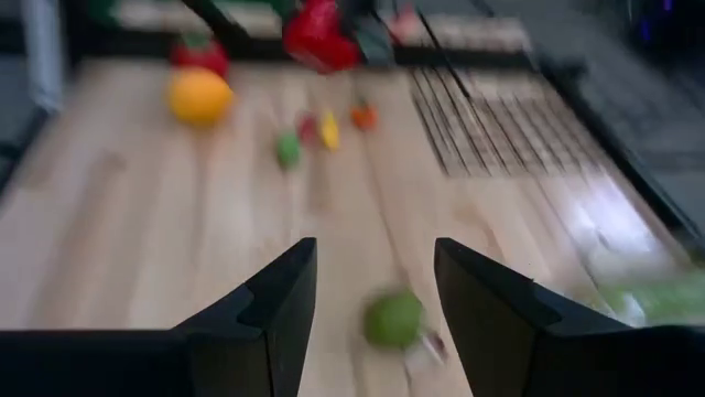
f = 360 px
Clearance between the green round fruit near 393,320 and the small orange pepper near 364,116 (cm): 24
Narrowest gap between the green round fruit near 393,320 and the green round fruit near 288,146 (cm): 19
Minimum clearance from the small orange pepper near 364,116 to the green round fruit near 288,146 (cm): 9
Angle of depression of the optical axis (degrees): 50
